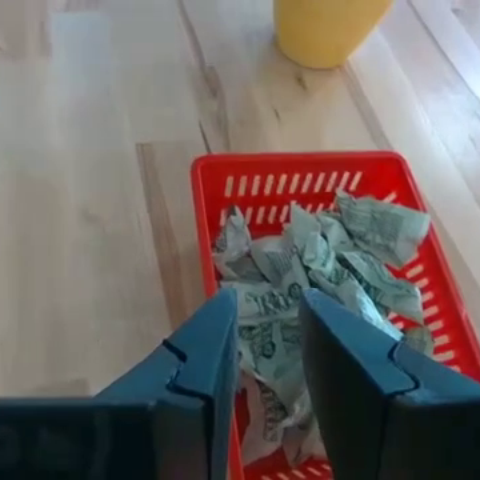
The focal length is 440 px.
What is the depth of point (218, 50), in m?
0.32
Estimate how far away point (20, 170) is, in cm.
25.0
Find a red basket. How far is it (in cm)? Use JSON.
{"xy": [258, 182], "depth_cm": 22.2}
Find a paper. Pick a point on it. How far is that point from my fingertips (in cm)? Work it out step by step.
Where the fingertips would meet: pixel (279, 312), depth ≈ 10.9 cm
Paper: pixel (386, 226), depth ≈ 21.2 cm
Ahead = object depth − fingertip depth = 21.2 − 10.9 = 10.3 cm
Right of the fingertips ≈ 6.2 cm
Down from the fingertips ≈ -2.5 cm
Distance = √(ahead² + right² + down²) = √(10.3² + 6.2² + (-2.5)²) = 12.3 cm
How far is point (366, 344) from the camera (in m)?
0.08
